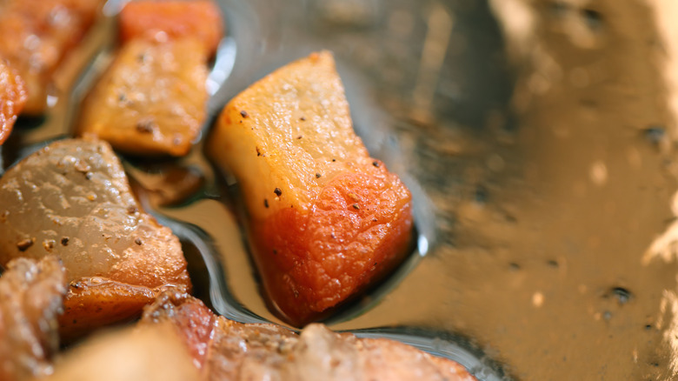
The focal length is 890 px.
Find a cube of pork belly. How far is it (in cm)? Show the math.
Pixel: (312, 190)
Opposite edges: (273, 73), (343, 300)
Apparent span = √((343 − 273)² + (300 − 73)²) = 238 px
True span ≈ 2.2 cm
Distance = focal length × true span / apparent span = 890 × 2.2 / 238 = 8.2 cm
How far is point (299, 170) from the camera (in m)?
0.081
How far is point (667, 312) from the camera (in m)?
0.086
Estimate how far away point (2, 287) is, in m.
0.070
